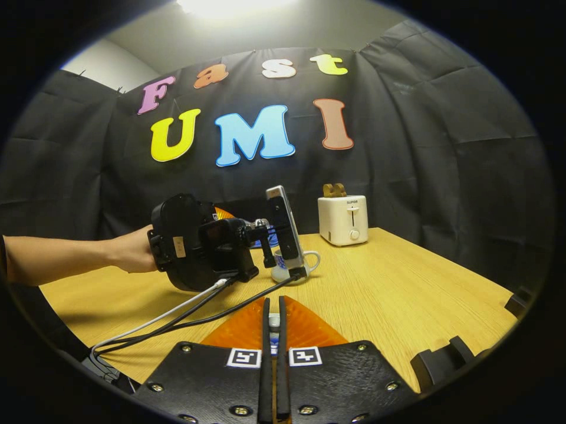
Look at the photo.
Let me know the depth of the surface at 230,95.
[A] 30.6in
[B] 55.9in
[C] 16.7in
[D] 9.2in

[A] 30.6in

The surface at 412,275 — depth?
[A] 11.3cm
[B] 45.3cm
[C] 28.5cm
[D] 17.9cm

[C] 28.5cm

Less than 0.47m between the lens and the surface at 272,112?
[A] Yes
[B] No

[B] No

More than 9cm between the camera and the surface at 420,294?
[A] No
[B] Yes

[B] Yes

